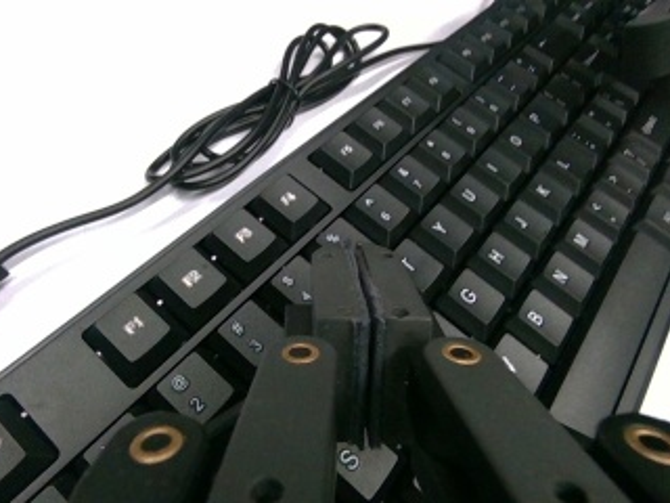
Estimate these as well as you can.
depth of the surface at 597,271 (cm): 15.0
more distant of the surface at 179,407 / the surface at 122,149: surface at 122,149
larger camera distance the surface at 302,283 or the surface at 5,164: surface at 5,164
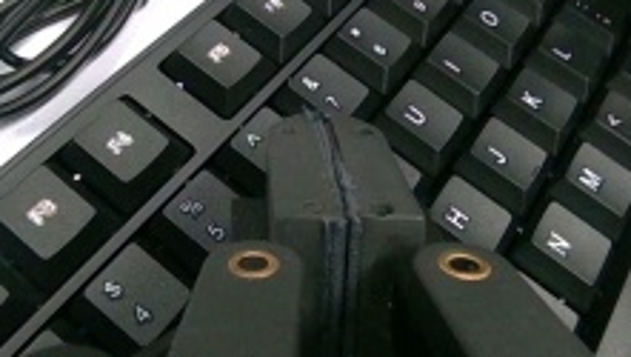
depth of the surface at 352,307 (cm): 8.1
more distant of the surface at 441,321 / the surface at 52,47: surface at 52,47
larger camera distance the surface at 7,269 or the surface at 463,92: surface at 463,92
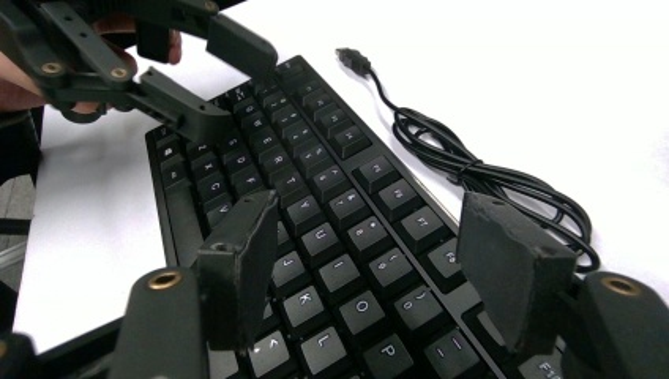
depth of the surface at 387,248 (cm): 14.7
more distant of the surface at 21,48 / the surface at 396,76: surface at 396,76
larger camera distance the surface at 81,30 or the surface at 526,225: surface at 81,30
